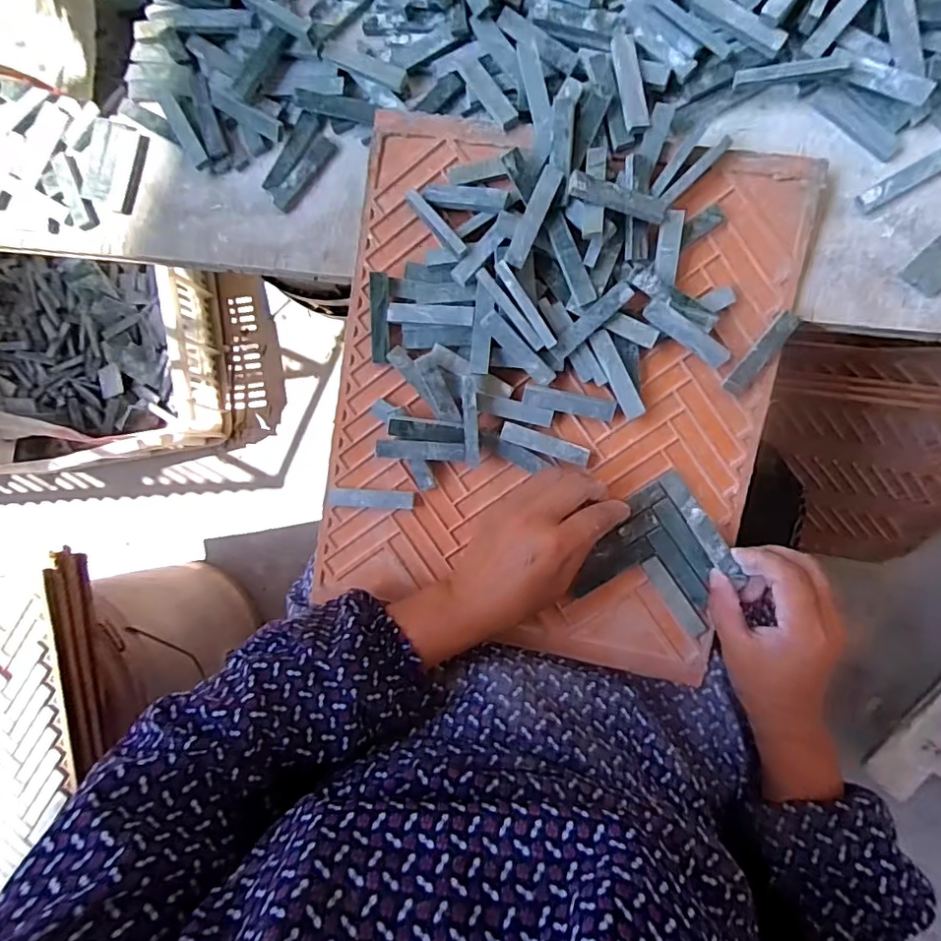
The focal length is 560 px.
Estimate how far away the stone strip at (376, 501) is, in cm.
41.6
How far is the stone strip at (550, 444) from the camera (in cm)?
39.2
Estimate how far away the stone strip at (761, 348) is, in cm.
36.1
